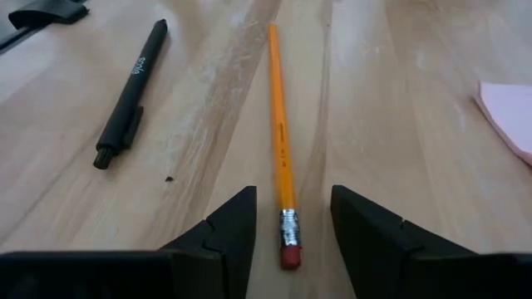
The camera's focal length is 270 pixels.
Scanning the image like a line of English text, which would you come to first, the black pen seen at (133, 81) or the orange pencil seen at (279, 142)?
the black pen
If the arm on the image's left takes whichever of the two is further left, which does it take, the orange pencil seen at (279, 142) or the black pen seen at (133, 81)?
the black pen
